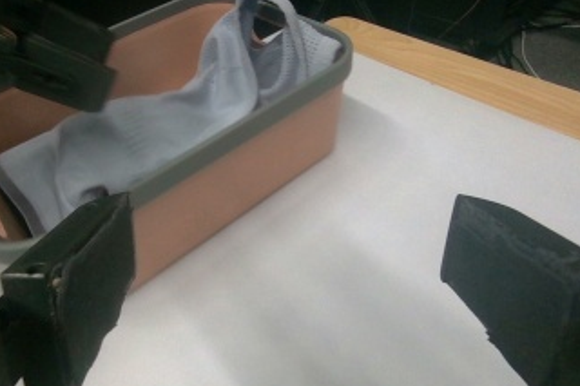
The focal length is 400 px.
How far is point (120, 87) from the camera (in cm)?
37.0
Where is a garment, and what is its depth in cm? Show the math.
Pixel: (80, 164)
Opposite edges: (18, 208), (297, 19)
Size in pixels = sqrt((297 - 18)**2 + (208 - 19)**2) = 337 px
Real size ~ 24.2 cm
Distance from the camera = focal length * real size / size in pixels = 400 * 24.2 / 337 = 28.7 cm
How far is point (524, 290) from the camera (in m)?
0.07
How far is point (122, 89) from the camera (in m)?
0.37
